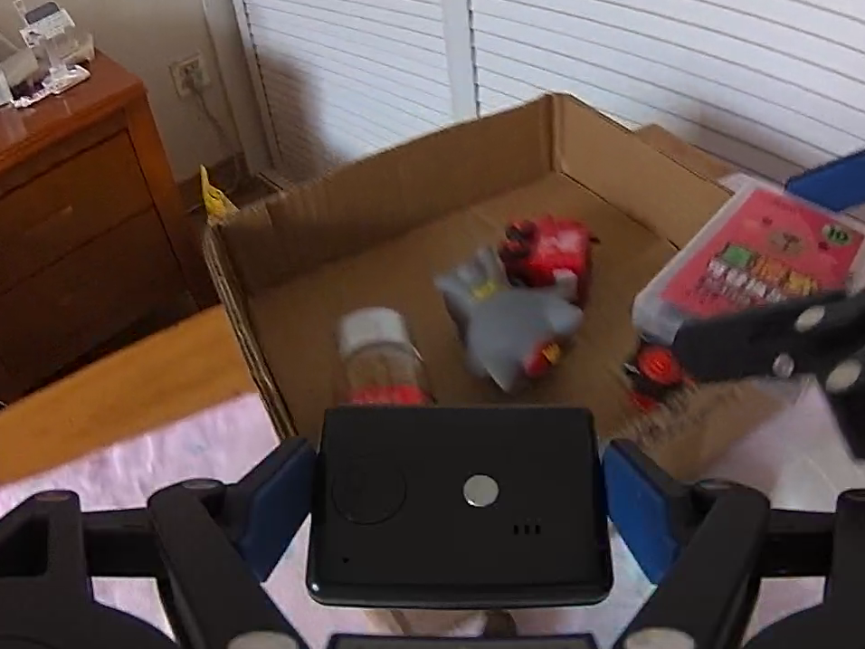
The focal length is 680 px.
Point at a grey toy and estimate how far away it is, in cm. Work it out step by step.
Location: (516, 334)
Edge pixels: (468, 366), (517, 287)
Size in the image = √((517 − 468)² + (366 − 287)²) = 93 px
Physical size ≈ 4.4 cm
Distance from the camera = focal length × physical size ÷ size in the image = 680 × 4.4 ÷ 93 = 32.2 cm
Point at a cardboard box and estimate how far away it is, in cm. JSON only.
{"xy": [370, 233], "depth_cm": 42.9}
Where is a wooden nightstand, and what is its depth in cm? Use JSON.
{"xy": [53, 241], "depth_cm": 94.4}
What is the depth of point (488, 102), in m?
0.84
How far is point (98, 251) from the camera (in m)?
1.01
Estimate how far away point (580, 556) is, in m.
0.12
